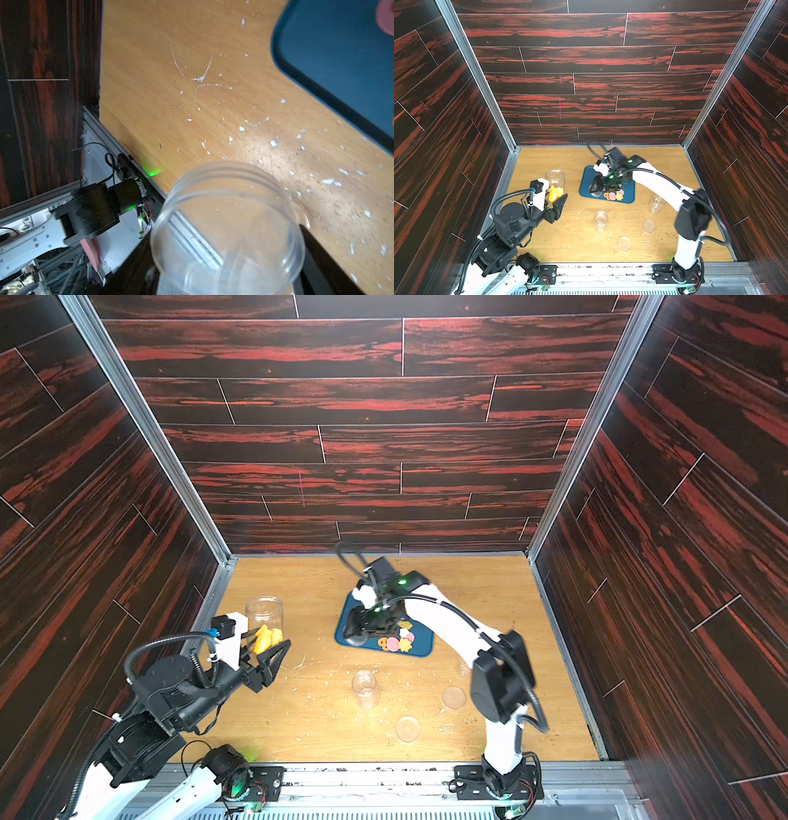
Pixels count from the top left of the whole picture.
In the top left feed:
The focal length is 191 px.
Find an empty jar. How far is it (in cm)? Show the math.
Pixel: (227, 224)
Edges: (151, 230), (301, 230)
Span in pixels = 301 − 151 = 150 px
Real span ≈ 6.0 cm
Depth = focal length × real span / span in pixels = 191 × 6.0 / 150 = 7.6 cm
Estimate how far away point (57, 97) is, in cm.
51.5
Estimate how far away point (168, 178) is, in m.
0.401
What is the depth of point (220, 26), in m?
0.262
